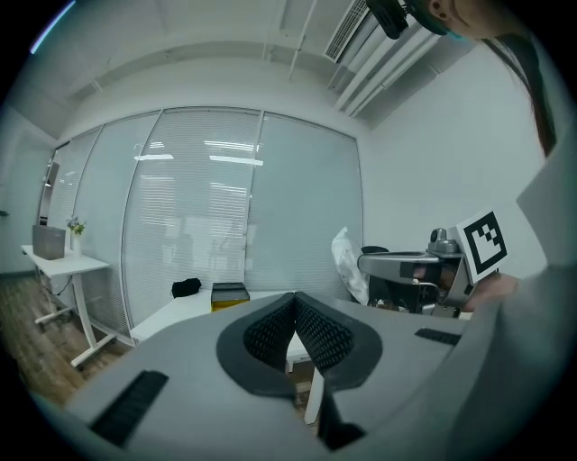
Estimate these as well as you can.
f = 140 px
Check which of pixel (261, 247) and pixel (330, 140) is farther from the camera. Pixel (330, 140).
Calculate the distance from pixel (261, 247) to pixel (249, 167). 64.0 centimeters.
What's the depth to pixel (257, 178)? 102.0 centimeters.
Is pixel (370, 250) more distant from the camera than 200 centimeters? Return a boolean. False
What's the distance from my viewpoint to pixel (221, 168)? 95.0 centimeters.
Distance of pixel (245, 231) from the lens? 95.5 centimeters.
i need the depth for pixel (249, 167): 100.7 centimeters.
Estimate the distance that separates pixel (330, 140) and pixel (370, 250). 116.4 centimeters.
